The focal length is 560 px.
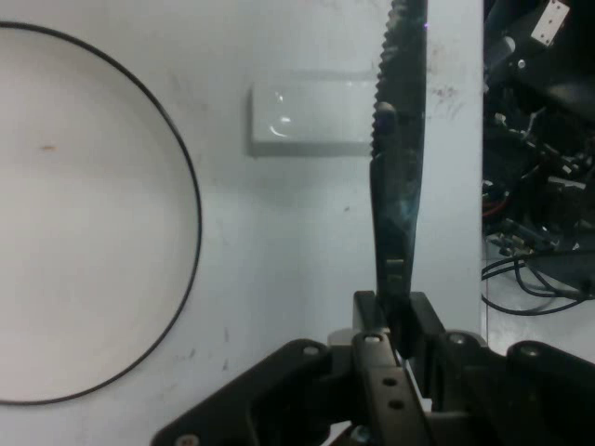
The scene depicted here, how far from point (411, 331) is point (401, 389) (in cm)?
5.5

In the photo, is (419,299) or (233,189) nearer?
(419,299)

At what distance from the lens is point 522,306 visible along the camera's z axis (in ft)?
3.019

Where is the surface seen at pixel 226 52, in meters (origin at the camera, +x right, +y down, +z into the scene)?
(-0.035, -0.083, 0.276)

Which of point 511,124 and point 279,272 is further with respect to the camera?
point 511,124

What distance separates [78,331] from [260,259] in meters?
0.099

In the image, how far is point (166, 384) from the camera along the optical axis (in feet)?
0.960

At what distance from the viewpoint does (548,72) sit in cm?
58.3

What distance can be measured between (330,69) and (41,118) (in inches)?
5.61

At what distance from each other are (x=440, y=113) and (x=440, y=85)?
1.4 centimetres

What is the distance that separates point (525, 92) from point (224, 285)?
1.459 feet

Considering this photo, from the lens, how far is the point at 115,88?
274 millimetres

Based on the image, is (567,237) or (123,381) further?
(567,237)

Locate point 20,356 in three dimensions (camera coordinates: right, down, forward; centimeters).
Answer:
(-14.1, 6.8, 28.9)

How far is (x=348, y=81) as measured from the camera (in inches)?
10.72

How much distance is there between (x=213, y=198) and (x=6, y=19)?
12.9 cm

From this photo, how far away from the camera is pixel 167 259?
285mm

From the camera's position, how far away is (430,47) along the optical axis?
0.279 metres

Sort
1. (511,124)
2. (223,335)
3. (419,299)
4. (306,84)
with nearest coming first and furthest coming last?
(419,299) < (306,84) < (223,335) < (511,124)

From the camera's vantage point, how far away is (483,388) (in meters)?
0.110

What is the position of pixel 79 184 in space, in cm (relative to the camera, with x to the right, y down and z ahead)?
(-10.8, -1.9, 28.0)

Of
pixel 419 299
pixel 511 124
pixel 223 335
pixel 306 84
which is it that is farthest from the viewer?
pixel 511 124

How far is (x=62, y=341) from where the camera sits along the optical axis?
0.947 feet
